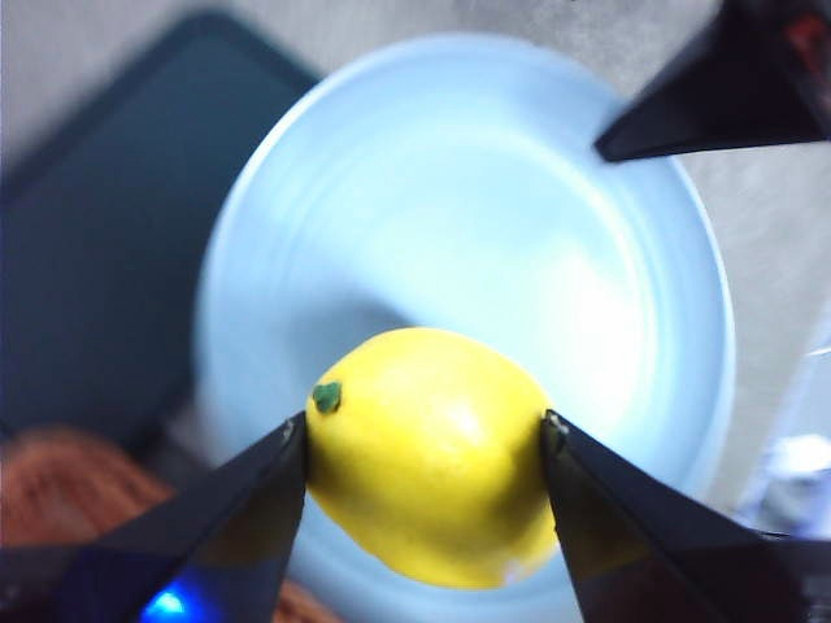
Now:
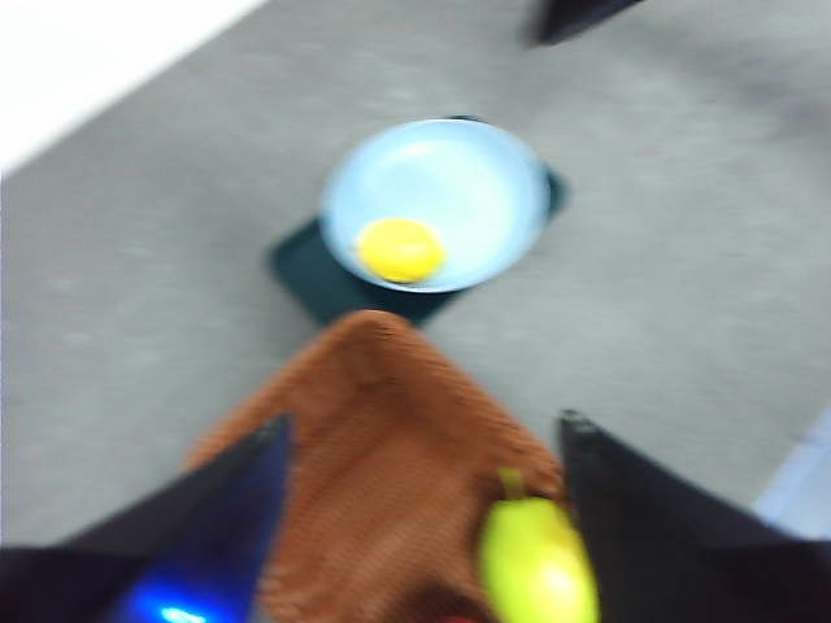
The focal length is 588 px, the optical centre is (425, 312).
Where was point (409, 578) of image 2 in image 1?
out of view
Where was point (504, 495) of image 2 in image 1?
out of view
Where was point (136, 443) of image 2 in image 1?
out of view
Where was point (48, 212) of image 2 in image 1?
out of view
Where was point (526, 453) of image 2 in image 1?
out of view
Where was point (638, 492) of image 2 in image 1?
on the gripper
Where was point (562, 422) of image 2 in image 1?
on the gripper
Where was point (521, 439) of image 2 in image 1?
out of view
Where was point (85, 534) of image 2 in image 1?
on the gripper
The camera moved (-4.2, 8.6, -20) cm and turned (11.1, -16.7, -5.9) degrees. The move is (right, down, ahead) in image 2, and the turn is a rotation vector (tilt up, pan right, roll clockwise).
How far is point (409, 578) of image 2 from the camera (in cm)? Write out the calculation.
Same point in image 1: out of view, so can't triangulate
Depth ≈ 41.5 cm
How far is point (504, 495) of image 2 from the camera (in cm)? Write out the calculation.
Same point in image 1: out of view, so can't triangulate
Depth ≈ 43.5 cm
